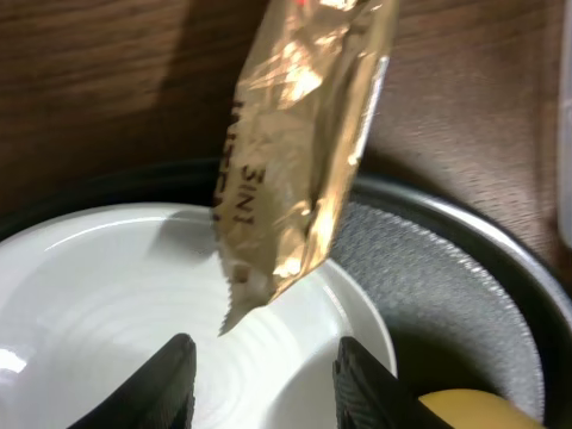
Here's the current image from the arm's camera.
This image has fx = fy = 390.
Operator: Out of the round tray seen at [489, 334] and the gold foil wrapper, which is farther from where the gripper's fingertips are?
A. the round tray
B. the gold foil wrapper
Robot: A
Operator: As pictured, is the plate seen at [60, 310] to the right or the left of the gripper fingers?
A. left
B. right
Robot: A
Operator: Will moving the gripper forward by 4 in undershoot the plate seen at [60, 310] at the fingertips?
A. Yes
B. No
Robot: B
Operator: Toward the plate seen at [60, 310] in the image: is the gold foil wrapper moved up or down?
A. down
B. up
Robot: A
